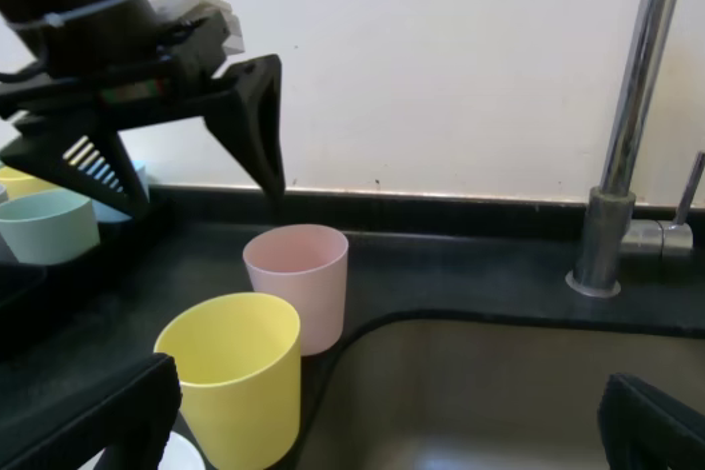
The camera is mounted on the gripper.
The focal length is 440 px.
If the image were rotated 180 degrees, which side would the faucet near (625, 138) be on, left or right?
Answer:
left
If the photo is revealed on screen with an upward wipe, which of the faucet near (625, 138) or the pink cup near (299, 286) shows up first?
Answer:
the pink cup
If someone behind the camera can't find the faucet near (625, 138), should I say check to the right or left of the pink cup near (299, 286)?
Answer:
right
